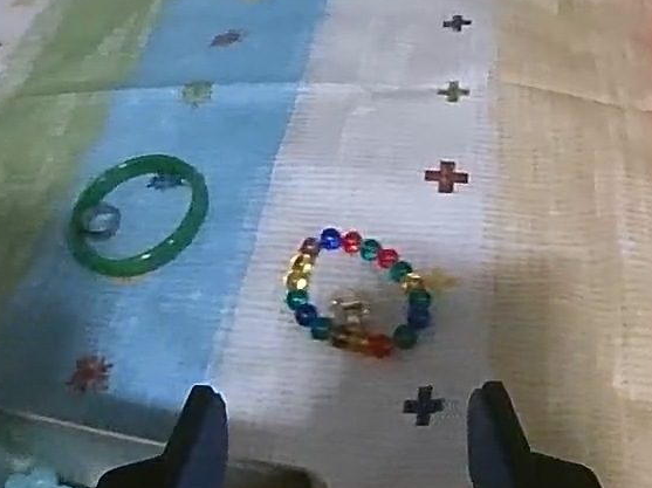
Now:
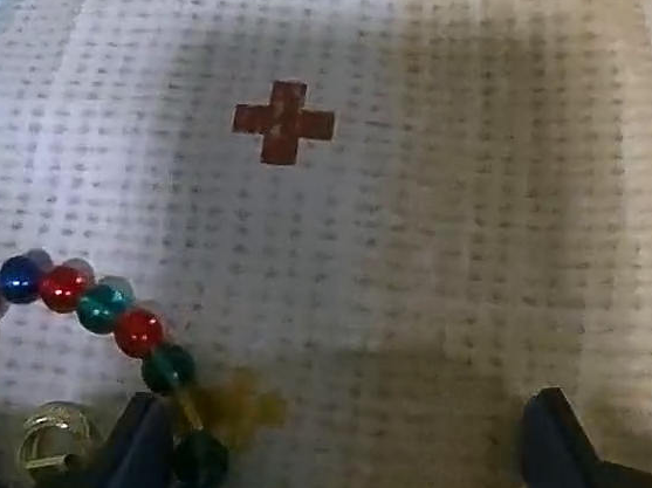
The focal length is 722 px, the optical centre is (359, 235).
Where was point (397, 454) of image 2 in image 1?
[502, 296]
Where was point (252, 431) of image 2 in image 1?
[441, 289]
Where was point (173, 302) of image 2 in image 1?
[404, 244]
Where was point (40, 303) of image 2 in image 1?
[341, 248]
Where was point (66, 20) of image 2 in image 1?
[334, 134]
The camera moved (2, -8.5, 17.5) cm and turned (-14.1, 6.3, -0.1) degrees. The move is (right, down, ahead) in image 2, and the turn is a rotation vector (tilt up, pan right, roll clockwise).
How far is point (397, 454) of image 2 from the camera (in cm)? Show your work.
Match in image 1: (502, 296)
Lens distortion: too large to triangulate
Depth ≈ 11.9 cm
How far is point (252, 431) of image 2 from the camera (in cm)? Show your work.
Match in image 1: (441, 289)
Lens distortion: too large to triangulate
Depth ≈ 12.1 cm
